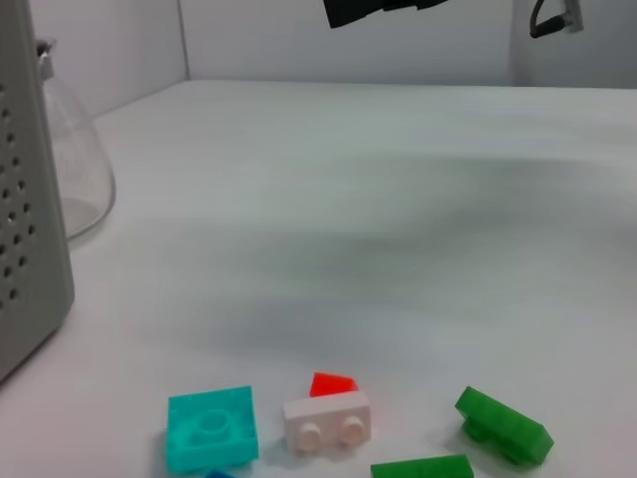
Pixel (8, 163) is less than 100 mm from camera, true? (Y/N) N.
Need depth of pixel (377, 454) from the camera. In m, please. Roughly 0.258 m.
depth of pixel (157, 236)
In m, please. Roughly 0.447 m.
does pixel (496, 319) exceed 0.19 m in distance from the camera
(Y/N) Y.
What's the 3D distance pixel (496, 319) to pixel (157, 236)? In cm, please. Roughly 22.0 cm.
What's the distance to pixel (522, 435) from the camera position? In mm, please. Roughly 245 mm.
